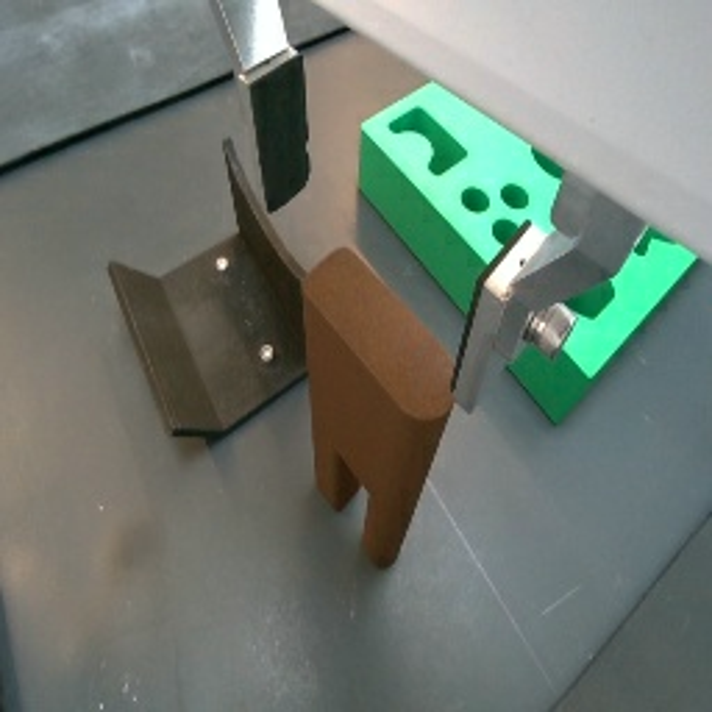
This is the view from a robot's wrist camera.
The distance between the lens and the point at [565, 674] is 24.1 cm.
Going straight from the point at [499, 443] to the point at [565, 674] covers 10.7 cm.
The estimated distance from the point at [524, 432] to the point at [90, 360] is 31.5 cm.
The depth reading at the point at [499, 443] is 29.9 cm.
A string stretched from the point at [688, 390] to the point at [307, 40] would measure 45.2 cm.
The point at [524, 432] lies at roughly 30.2 cm from the camera.
